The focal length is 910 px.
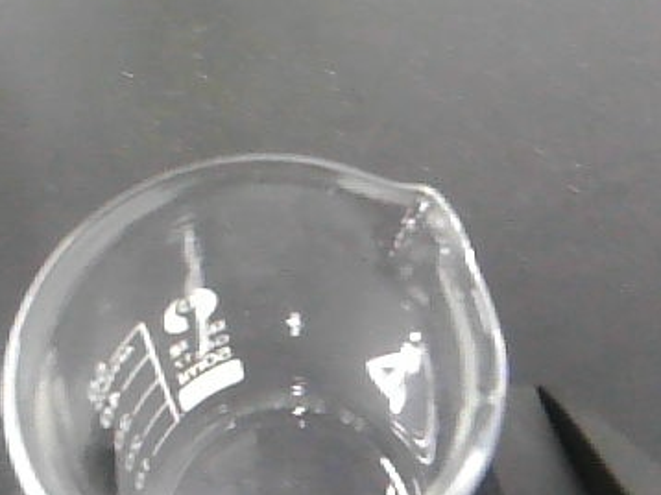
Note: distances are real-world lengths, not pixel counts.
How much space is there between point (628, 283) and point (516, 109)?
0.093 metres

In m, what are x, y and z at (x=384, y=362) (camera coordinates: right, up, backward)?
(0.007, -0.016, -0.128)

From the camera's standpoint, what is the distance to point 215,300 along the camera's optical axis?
0.128 meters

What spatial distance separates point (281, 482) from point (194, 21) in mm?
315

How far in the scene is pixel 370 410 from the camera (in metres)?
0.136

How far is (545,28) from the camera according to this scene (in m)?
0.415

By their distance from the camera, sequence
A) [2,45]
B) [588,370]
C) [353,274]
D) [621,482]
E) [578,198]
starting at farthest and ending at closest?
[2,45] → [578,198] → [588,370] → [353,274] → [621,482]

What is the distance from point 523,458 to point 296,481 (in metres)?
0.050

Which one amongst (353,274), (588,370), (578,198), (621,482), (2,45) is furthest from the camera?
(2,45)

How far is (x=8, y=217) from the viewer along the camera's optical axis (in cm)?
33.5

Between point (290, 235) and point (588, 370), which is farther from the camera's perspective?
point (588, 370)

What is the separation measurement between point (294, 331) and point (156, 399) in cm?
2.2

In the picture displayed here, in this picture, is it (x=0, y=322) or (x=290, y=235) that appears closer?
(x=290, y=235)

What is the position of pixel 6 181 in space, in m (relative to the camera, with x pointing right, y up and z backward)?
(-0.125, 0.025, -0.346)

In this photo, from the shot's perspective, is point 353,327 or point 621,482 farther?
point 353,327

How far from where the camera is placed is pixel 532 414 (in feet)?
0.337

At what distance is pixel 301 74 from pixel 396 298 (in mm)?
282

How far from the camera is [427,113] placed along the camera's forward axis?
377 mm

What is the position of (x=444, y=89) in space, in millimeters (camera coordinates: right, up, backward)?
(48, 67, -388)

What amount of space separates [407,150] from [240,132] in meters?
0.067

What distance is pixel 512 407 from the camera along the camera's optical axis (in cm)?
10.3

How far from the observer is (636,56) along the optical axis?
40.4 cm

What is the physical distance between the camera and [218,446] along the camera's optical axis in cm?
13.8
